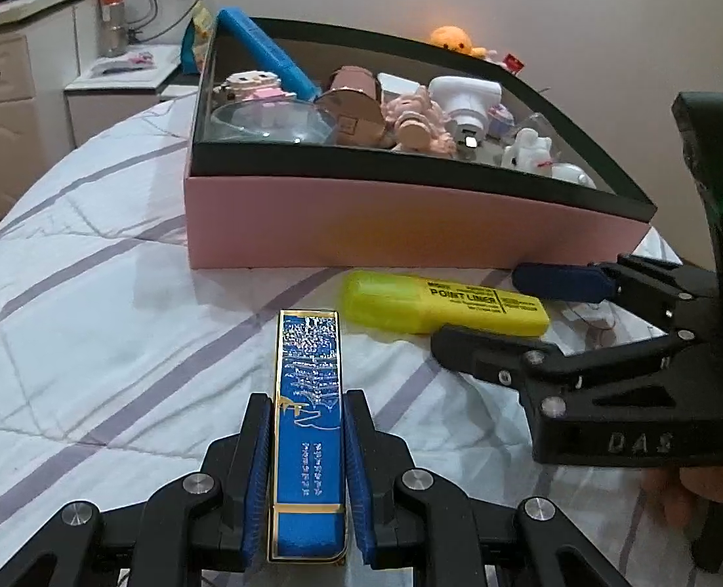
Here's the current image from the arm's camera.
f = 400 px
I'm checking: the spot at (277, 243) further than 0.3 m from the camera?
no
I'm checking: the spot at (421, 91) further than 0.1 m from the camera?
yes
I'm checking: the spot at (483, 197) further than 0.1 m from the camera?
yes
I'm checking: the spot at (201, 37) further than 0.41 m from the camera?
yes
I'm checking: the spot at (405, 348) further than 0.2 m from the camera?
no
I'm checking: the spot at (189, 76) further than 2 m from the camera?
no
